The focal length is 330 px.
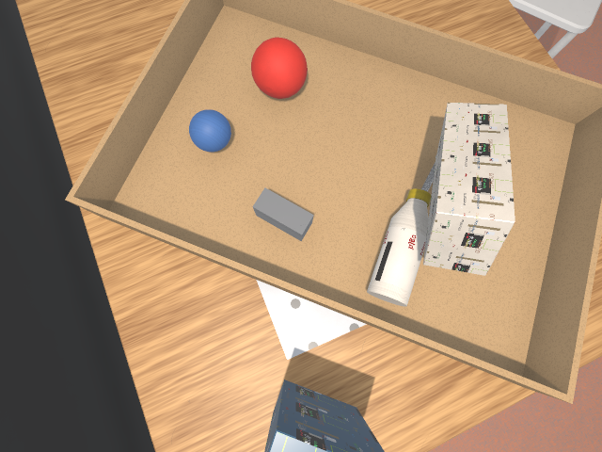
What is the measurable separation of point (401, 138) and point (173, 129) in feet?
1.111

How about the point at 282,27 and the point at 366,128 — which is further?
the point at 282,27

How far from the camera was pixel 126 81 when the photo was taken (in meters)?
0.516

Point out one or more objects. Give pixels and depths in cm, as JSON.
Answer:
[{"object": "bottle", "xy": [402, 250], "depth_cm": 40.4}, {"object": "box", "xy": [470, 189], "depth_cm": 31.6}, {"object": "ball", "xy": [210, 130], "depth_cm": 43.7}, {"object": "block", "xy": [283, 214], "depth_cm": 42.2}]

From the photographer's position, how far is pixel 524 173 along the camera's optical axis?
19.13 inches

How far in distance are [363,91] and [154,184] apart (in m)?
0.341

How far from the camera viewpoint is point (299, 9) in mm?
503

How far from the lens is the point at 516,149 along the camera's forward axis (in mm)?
495

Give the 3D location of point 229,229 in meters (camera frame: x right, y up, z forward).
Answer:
(-0.099, -0.005, 0.458)

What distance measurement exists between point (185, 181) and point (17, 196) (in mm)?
193

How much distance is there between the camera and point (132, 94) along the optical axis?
0.426m

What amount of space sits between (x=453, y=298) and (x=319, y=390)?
21.1cm

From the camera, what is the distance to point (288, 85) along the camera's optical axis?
0.456m

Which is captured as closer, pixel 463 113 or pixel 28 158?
pixel 463 113

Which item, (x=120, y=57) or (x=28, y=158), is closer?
(x=28, y=158)

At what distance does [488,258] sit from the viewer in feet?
1.094

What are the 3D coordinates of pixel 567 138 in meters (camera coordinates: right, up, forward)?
(0.401, 0.131, 0.501)

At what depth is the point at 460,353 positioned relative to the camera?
1.167 ft
